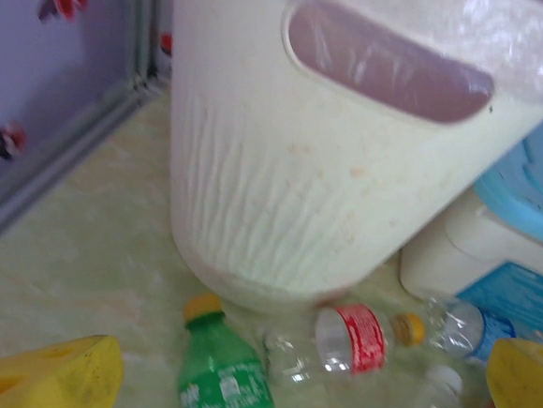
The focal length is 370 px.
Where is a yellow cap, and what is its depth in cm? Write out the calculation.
Location: (204, 304)
Opposite edges: (183, 312), (219, 300)
Size in the image = √((219 − 183)² + (312 − 300)²) = 38 px
True size ≈ 2.9 cm
Distance from the camera = focal length × true size ÷ size in the image = 370 × 2.9 ÷ 38 = 28.2 cm
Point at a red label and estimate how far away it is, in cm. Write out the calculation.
Location: (360, 321)
Opposite edges: (355, 305), (371, 369)
Size in the image = √((371 − 355)² + (369 − 305)²) = 66 px
True size ≈ 5.3 cm
Distance from the camera = focal length × true size ÷ size in the image = 370 × 5.3 ÷ 66 = 29.7 cm
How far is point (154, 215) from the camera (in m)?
0.371
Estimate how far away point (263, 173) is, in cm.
20.6
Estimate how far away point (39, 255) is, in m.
0.310
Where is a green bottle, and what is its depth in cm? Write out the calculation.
Location: (227, 405)
Opposite edges: (178, 383), (260, 364)
Size in the image = √((260 − 178)² + (383 − 364)²) = 84 px
True size ≈ 5.7 cm
Distance from the camera = focal length × true size ÷ size in the image = 370 × 5.7 ÷ 84 = 25.1 cm
